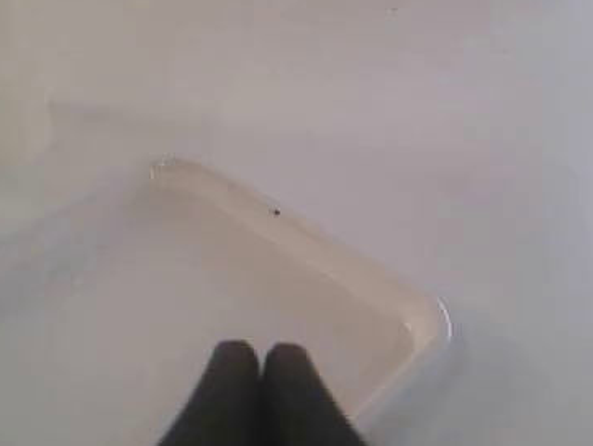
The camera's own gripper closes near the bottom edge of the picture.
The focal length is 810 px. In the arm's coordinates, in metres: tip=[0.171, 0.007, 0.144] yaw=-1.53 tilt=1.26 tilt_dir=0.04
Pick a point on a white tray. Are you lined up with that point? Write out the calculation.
White tray: pixel (59, 374)
Going straight down, the gripper lands: below the picture
Offset right in the picture ≈ -0.066 m
Offset up in the picture ≈ 0.119 m
Picture right, in the arm's axes = (cos(yaw), sin(yaw)) = (cos(-1.53), sin(-1.53)) = (0.041, -0.999)
Picture up, in the arm's axes = (-sin(yaw), cos(yaw)) = (0.999, 0.041)
Move = offset right * picture right + offset up * picture up = -0.066 * (0.041, -0.999) + 0.119 * (0.999, 0.041) = (0.116, 0.071) m
Target = tip + move = (0.171, 0.007) + (0.116, 0.071) = (0.287, 0.078) m
Length of the move = sqrt(0.116^2 + 0.071^2) = 0.136 m
Lined up (within 0.02 m)? 0.136 >= 0.02, so no
